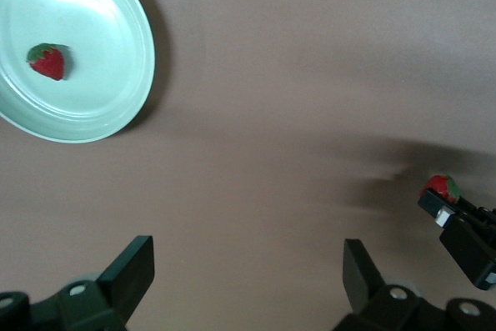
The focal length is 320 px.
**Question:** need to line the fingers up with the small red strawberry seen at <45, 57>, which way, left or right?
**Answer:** left

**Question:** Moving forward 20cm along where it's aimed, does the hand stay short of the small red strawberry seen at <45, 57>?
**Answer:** No

